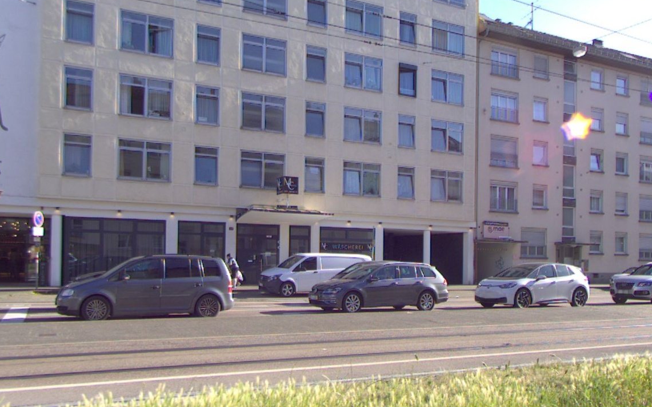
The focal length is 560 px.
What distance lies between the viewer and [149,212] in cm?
2609

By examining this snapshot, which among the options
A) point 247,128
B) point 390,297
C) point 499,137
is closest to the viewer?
point 390,297

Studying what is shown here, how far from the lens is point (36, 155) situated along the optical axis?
77.8 ft

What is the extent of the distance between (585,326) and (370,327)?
5.01 meters

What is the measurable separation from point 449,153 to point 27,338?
2784 cm

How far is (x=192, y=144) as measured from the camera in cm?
2708

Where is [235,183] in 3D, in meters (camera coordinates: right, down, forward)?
(-4.46, -0.93, 27.57)

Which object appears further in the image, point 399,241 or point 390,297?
point 399,241

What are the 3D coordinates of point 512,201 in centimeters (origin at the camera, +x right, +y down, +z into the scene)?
(1199, -11, 3643)

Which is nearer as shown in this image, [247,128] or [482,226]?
[247,128]

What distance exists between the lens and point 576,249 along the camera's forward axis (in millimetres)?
38644

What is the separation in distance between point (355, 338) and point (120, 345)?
13.3ft

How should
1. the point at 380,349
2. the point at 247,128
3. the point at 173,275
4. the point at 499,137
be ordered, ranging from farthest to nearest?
the point at 499,137 → the point at 247,128 → the point at 173,275 → the point at 380,349

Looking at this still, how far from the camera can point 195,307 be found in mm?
13963

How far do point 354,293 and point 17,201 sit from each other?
1587 centimetres

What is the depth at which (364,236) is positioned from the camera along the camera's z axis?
3135cm

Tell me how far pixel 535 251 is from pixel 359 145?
48.4ft

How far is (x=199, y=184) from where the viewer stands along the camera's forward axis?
2672cm

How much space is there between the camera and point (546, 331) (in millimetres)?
11488

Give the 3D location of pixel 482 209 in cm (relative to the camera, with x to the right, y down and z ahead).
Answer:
(966, 41, 3509)

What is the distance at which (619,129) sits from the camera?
4166 centimetres

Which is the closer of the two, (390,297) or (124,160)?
(390,297)

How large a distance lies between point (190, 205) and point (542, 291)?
1605 centimetres
